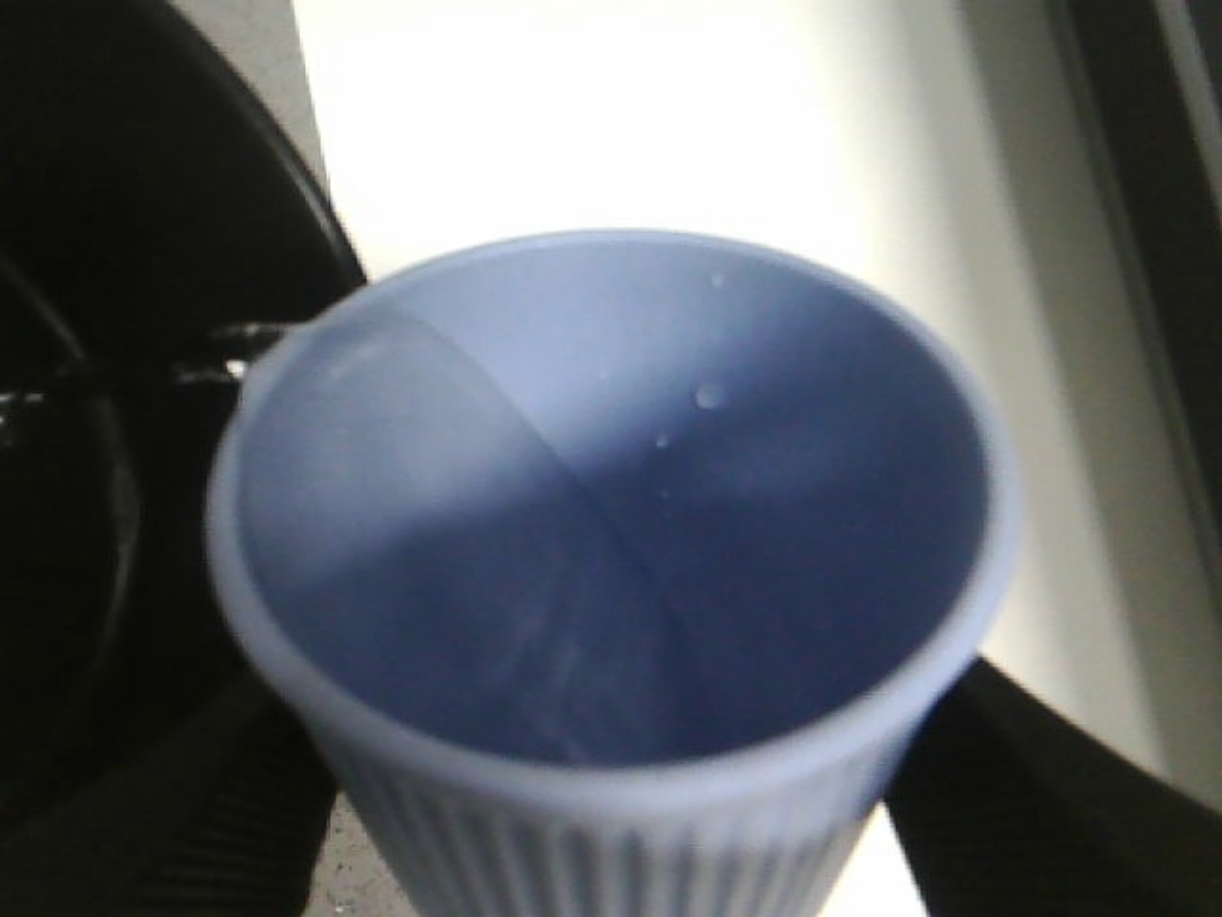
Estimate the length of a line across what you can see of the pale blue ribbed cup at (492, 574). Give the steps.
True span ~ 6.9 cm
Edges: (214, 574), (1007, 574)
Span in the image = 1007 - 214 = 793 px
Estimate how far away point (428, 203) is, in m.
0.433
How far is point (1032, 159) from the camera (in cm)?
33.5
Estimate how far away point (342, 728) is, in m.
0.071
